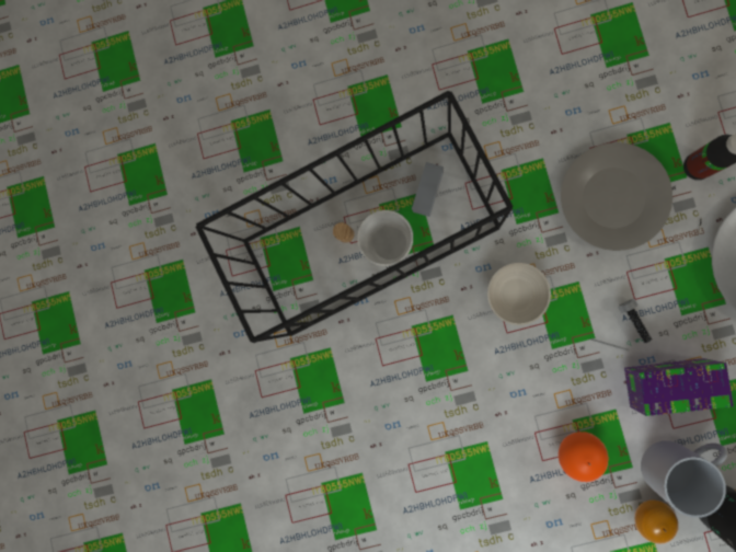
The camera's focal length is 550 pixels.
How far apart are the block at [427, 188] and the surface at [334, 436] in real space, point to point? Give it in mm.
About 457 mm
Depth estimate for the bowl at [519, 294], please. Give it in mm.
About 934 mm
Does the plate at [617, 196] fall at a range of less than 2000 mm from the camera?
Yes
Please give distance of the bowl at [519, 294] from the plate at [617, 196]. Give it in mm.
About 235 mm
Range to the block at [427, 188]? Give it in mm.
About 935 mm
